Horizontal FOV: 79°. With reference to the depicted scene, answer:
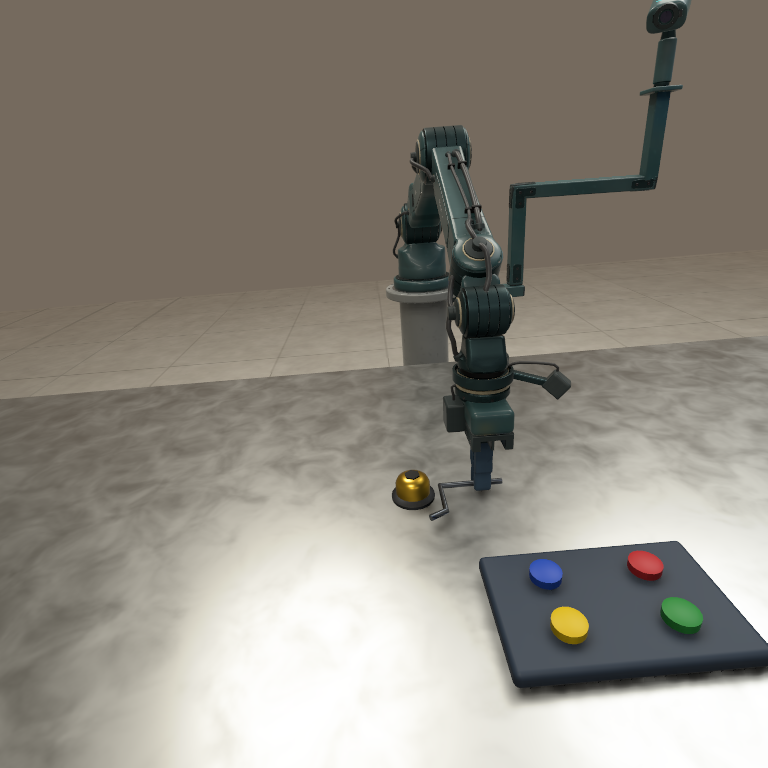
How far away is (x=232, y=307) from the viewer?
5015 millimetres

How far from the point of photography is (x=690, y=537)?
0.509 meters

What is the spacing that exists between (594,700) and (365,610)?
0.204 metres

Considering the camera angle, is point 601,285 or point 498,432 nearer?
point 498,432

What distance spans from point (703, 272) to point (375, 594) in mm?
5732

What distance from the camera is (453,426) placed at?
0.553 metres

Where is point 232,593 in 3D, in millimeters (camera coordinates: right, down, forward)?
(-157, 217, 485)

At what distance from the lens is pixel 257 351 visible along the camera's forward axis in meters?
3.618

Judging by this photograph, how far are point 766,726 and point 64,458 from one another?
91.4 cm

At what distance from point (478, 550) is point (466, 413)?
0.151 meters

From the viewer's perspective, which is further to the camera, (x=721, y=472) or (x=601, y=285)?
(x=601, y=285)

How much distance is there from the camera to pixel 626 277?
4.955 meters

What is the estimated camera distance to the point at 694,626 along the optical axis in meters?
0.384

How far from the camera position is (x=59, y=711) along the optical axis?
386mm

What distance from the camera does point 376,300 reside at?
483.3cm

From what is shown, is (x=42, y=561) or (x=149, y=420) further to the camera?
(x=149, y=420)

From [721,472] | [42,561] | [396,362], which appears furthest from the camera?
[396,362]

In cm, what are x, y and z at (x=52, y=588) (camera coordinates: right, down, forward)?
(-36.0, 22.2, 50.9)

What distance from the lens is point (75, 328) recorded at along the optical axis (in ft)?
15.360

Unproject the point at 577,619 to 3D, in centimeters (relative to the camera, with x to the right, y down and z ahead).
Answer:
(16.3, 19.9, 39.5)

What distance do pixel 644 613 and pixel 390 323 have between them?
3.710 m

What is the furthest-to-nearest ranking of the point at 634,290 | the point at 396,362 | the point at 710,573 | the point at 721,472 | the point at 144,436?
the point at 634,290, the point at 396,362, the point at 144,436, the point at 721,472, the point at 710,573

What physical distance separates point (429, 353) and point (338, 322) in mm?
3142
